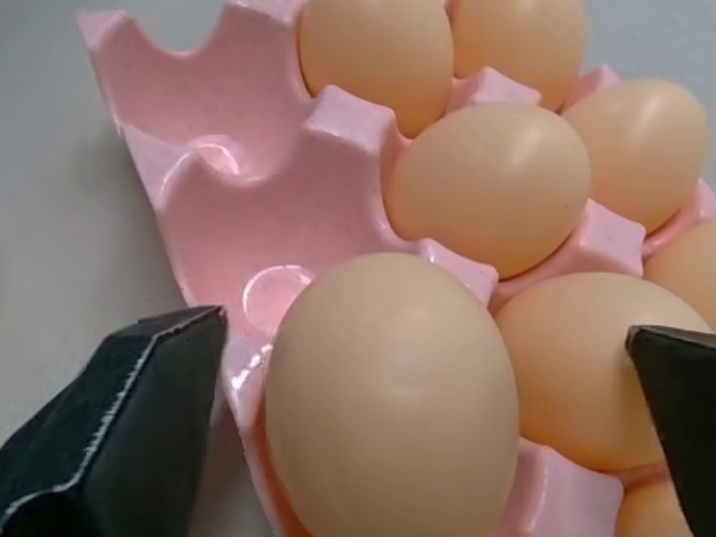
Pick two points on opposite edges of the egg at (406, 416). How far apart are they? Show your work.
True span: about 4.0 cm
Opposite edges: (263, 416), (518, 416)
Apparent span = 518 - 263 = 255 px
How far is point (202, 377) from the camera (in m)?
0.087
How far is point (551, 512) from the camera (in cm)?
10.6
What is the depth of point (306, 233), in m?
0.141
